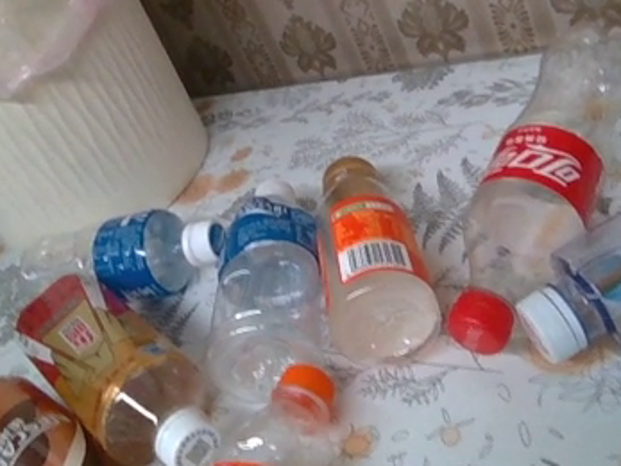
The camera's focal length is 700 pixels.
* **the white cap at [555, 328] left or right of hand:** right
* **end effector approach offset of the white cap at [555, 328]:** 177 millimeters
* **the red cap at [478, 323] along-axis offset from fingertips:** 191 millimeters
* **the red cap at [478, 323] lateral side vs the fingertips:** right
